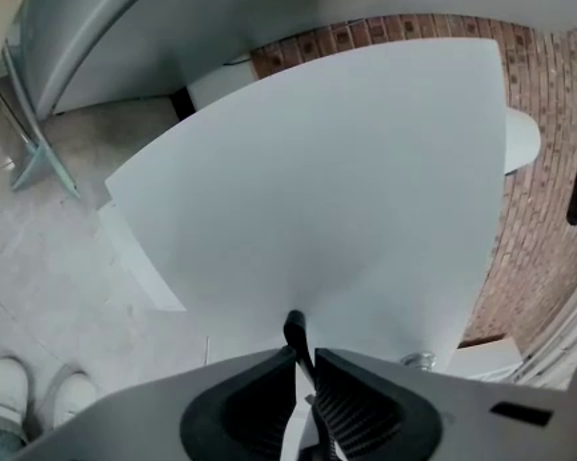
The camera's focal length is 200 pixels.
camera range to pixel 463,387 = 4.4 cm
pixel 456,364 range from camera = 112.6 cm
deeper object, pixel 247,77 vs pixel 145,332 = Pixel 247,77
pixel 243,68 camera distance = 63.0 cm
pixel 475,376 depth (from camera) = 97.3 cm
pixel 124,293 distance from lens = 43.8 cm
